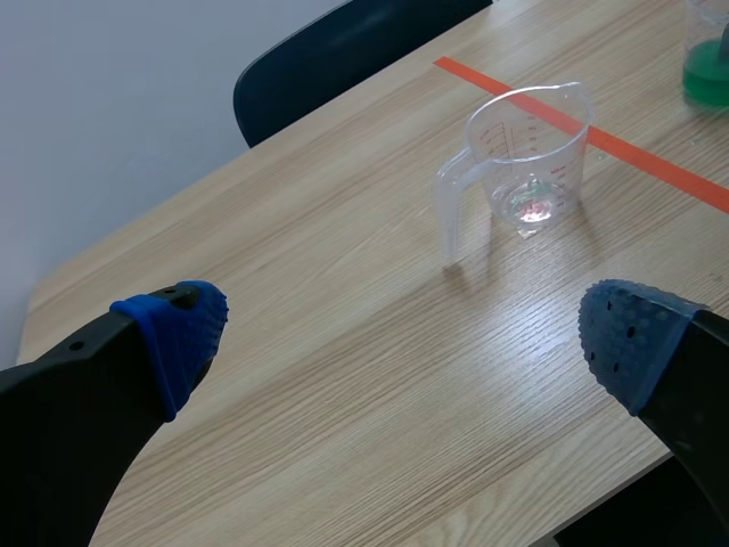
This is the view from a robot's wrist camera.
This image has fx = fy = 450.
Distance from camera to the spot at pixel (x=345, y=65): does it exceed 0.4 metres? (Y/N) Y.
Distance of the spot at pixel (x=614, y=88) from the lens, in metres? Around 0.453 metres.
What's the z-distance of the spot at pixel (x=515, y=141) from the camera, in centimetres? Roughly 38.8 centimetres.
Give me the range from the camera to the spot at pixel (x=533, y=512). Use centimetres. Estimated at 25.4 centimetres.
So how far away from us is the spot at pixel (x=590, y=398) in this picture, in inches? 11.0 inches.
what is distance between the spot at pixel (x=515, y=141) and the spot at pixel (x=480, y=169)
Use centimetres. About 8.3 centimetres, straight-line.
